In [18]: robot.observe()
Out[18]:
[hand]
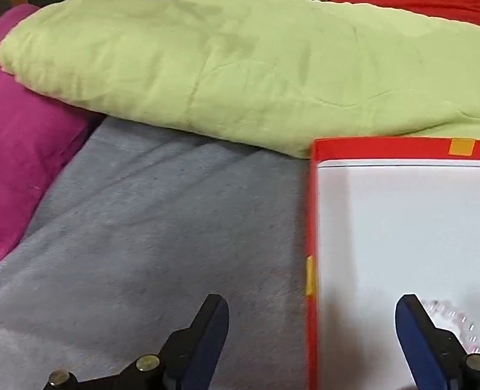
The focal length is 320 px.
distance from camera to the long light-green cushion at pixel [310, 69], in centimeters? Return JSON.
{"result_cm": 26.3}
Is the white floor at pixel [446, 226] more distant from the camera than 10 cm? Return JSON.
{"result": true}
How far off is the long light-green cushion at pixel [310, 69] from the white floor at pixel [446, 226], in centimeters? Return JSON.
{"result_cm": 17.4}
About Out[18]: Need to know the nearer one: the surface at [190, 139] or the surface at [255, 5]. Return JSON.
{"result": "surface at [190, 139]"}
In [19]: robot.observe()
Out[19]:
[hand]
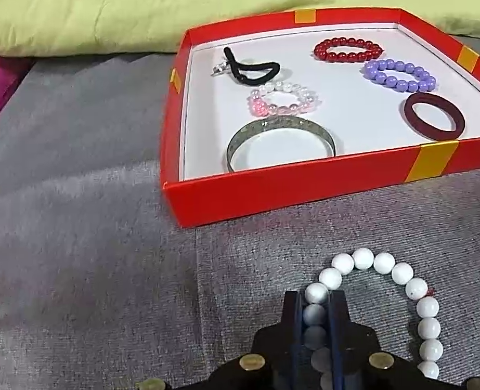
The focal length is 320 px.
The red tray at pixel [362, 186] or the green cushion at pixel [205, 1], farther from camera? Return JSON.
{"result": "green cushion"}
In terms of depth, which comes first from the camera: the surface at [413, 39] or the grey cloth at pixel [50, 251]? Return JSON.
{"result": "grey cloth at pixel [50, 251]"}
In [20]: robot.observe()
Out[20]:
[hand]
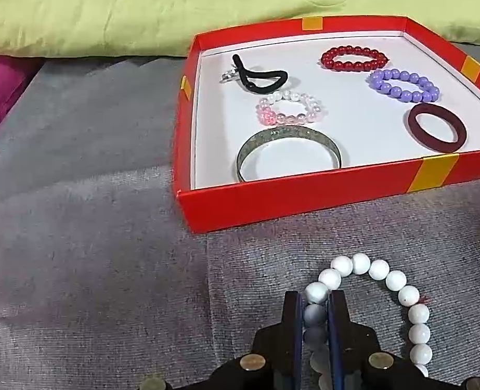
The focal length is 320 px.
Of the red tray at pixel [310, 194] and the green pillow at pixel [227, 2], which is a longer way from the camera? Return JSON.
{"result": "green pillow"}
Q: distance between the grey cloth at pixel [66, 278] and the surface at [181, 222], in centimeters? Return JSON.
{"result_cm": 7.9}
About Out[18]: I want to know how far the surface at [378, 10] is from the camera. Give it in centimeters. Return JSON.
{"result_cm": 44.7}
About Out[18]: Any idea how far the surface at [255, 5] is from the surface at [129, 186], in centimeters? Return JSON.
{"result_cm": 30.6}
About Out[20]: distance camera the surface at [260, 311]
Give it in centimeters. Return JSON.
{"result_cm": 13.4}
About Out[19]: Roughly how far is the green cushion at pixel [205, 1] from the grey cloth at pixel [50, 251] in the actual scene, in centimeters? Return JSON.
{"result_cm": 30.2}
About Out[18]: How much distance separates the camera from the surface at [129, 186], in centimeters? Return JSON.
{"result_cm": 29.9}
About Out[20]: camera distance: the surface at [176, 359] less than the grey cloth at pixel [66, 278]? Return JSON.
{"result": true}
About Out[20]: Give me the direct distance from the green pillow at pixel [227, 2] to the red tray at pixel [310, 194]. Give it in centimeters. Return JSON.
{"result_cm": 29.4}
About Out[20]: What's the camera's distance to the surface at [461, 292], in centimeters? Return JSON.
{"result_cm": 11.8}
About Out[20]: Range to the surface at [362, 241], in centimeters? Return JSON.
{"result_cm": 14.9}
